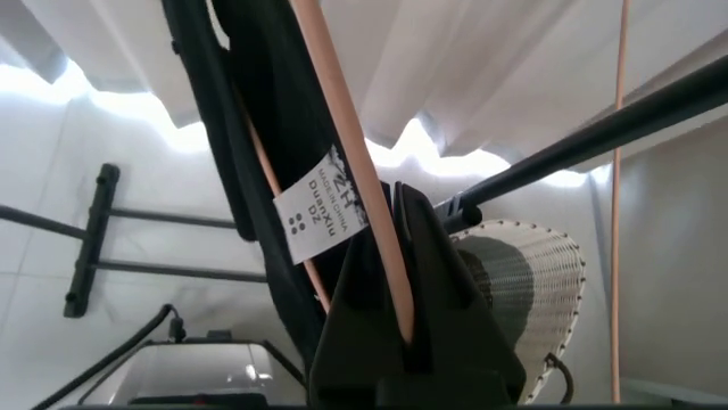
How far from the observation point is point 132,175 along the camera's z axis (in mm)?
1008

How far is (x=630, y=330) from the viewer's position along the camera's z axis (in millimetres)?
1146

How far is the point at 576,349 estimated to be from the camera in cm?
115.4

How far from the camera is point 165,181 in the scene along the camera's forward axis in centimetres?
102.2

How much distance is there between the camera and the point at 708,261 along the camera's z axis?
980 millimetres

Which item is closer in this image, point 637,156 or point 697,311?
point 697,311

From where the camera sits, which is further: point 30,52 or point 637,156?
point 637,156

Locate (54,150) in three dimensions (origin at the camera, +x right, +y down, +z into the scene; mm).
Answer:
(-819, -143, 975)

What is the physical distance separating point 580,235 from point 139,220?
1387 millimetres

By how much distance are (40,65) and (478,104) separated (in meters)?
1.072

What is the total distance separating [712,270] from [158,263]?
1477 millimetres

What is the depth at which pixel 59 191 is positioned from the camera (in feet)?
3.151

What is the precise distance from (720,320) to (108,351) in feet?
5.131

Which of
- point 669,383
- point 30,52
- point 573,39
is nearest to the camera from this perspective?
point 573,39

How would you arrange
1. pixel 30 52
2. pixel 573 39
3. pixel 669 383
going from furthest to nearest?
1. pixel 669 383
2. pixel 30 52
3. pixel 573 39

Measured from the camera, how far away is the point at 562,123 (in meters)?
0.958

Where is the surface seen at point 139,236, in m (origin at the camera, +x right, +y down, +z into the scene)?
(-0.595, 0.085, 0.984)

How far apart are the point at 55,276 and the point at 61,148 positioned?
13.29 inches

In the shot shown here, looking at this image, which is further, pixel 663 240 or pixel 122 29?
pixel 663 240

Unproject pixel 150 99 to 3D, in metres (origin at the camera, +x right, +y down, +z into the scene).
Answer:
(-0.595, -0.297, 1.039)

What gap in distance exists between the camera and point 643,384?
1095 mm

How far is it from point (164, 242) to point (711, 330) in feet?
4.830

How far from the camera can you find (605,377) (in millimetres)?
1164
